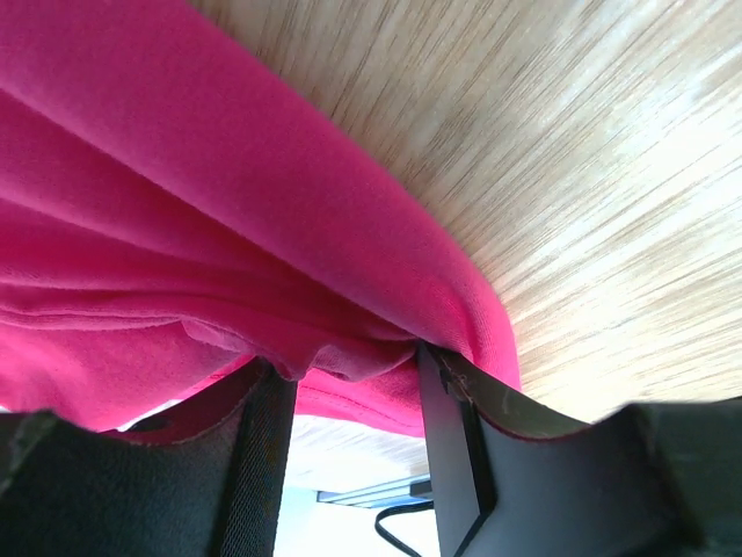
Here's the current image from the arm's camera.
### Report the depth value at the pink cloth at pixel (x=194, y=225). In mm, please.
Approximately 99 millimetres.

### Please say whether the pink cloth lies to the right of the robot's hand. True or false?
false

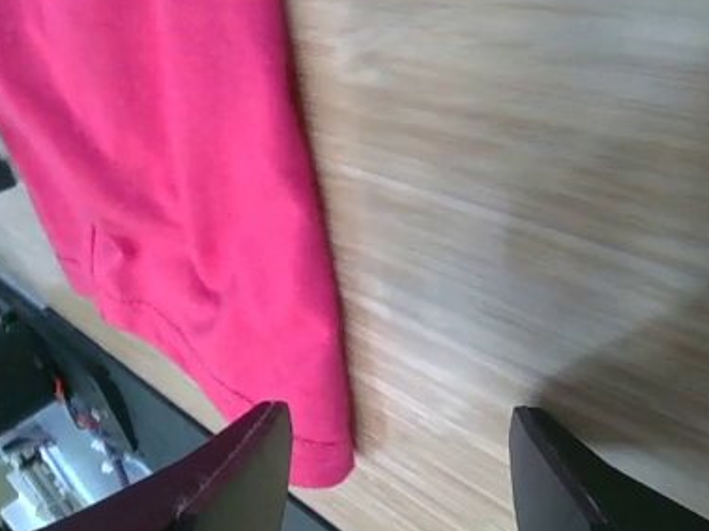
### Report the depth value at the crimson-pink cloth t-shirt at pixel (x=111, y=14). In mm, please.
Approximately 164 millimetres.

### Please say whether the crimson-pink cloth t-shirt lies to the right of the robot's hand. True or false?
false

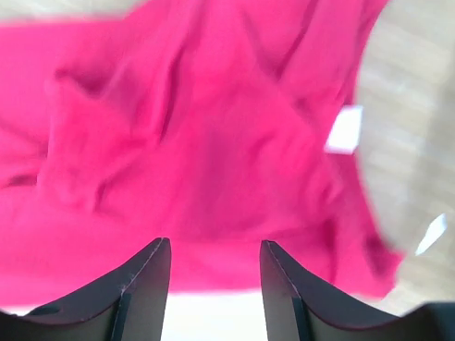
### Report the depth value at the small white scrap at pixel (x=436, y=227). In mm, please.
Approximately 254 millimetres.

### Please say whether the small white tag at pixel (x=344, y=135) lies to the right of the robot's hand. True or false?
true

